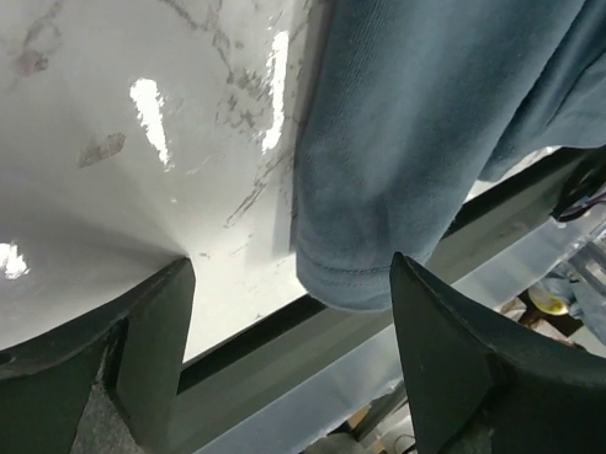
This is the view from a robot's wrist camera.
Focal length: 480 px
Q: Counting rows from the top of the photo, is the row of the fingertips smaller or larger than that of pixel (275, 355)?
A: smaller
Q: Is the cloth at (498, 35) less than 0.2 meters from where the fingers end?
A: yes
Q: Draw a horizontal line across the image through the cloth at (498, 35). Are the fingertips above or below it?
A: below
